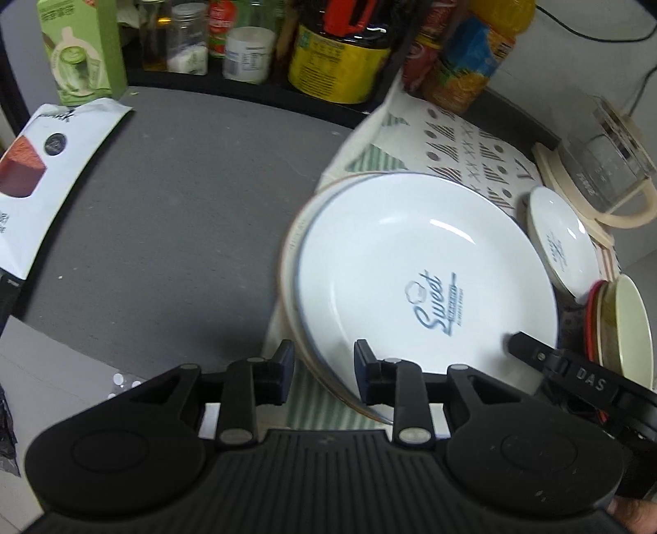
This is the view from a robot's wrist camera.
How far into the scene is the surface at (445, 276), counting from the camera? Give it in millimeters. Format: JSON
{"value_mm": 226}
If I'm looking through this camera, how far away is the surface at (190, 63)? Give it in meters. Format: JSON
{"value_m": 0.268}
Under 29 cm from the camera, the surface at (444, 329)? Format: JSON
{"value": true}
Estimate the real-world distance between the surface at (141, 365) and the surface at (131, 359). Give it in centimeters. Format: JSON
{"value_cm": 0.9}
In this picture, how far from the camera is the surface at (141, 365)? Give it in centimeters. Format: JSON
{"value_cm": 18.6}
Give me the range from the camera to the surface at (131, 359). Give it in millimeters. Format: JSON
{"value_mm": 185}
